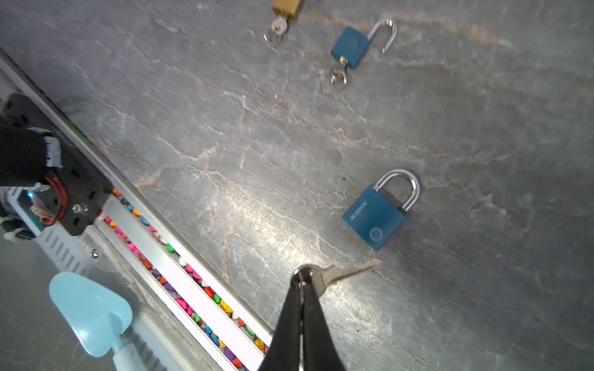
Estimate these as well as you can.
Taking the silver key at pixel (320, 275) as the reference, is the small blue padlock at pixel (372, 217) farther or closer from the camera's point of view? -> Farther
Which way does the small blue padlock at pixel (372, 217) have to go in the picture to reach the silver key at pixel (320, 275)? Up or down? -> Down
